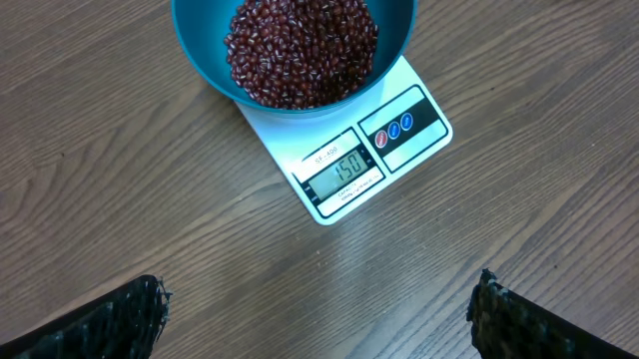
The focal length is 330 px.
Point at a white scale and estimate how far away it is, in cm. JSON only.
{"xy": [344, 151], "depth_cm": 29.0}
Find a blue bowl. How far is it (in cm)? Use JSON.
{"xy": [203, 16], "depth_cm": 24.9}
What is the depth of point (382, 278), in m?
0.29
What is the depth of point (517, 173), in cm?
30.9
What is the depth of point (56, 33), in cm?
32.2
